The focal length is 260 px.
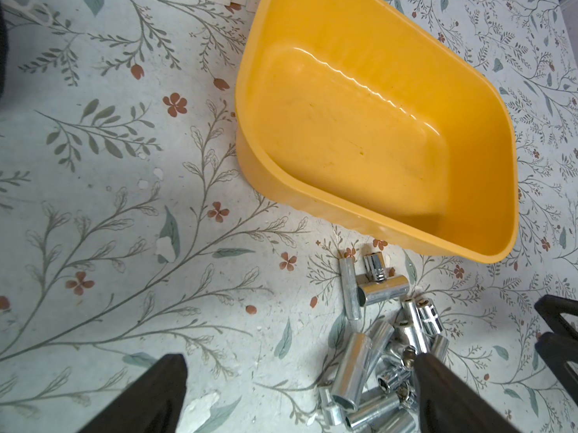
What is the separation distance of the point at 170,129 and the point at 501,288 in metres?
0.36

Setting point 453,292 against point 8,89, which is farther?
point 453,292

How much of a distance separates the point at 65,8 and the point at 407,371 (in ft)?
1.15

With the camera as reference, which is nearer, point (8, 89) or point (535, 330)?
point (8, 89)

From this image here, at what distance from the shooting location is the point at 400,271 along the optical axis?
9.30 inches

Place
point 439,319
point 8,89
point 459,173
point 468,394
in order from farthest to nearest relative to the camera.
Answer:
point 459,173
point 439,319
point 8,89
point 468,394

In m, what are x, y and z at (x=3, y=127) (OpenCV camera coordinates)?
(-0.163, -0.048, 0.162)

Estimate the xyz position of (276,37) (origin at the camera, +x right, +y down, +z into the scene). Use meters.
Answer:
(-0.010, -0.142, 0.225)

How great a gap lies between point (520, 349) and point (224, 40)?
0.41 m

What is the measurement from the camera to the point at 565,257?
0.33 m

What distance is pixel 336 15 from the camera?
210 millimetres

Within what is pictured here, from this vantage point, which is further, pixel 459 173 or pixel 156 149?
pixel 459 173

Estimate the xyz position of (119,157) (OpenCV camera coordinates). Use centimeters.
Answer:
(-10.9, -3.6, 17.9)

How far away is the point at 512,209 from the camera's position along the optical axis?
216 mm

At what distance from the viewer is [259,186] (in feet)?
0.59

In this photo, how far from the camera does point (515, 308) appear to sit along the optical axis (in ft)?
0.91

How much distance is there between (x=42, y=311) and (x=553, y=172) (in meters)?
0.57

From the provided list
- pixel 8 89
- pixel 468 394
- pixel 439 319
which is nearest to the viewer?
pixel 468 394

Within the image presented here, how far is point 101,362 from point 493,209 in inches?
12.42

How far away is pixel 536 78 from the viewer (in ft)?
1.29

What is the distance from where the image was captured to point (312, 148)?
222 millimetres

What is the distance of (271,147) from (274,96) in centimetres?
4.2

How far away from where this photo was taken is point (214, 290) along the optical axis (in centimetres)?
18.2
